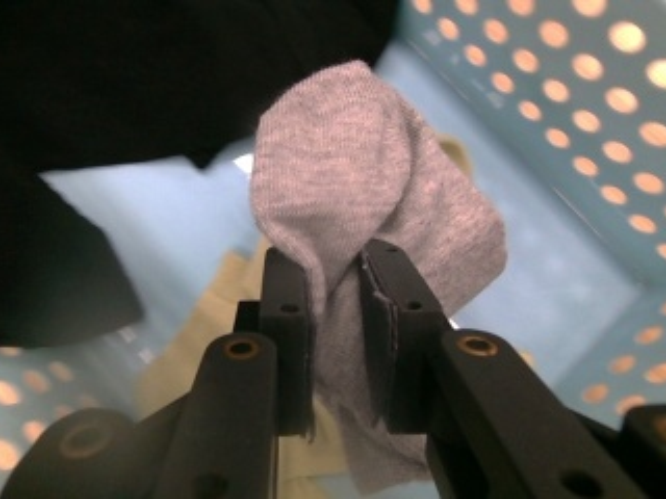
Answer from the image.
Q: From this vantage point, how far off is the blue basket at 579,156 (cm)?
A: 18.0 cm
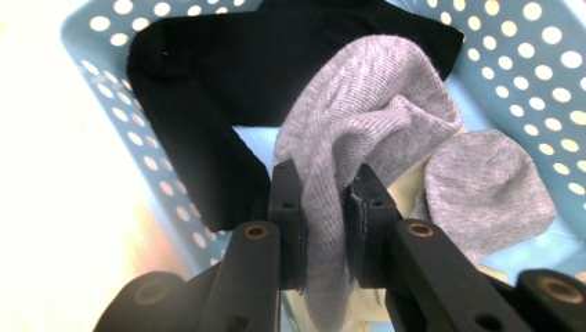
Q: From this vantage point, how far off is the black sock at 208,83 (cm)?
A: 20.7 cm
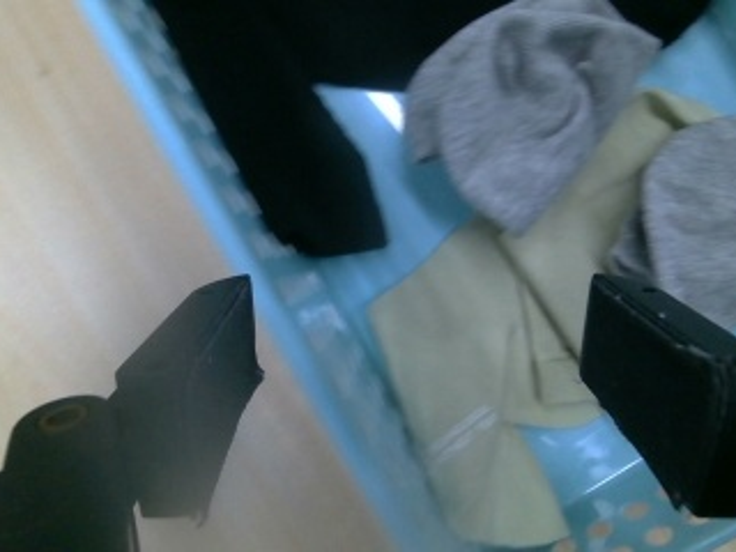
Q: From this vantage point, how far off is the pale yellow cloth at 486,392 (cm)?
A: 19.9 cm
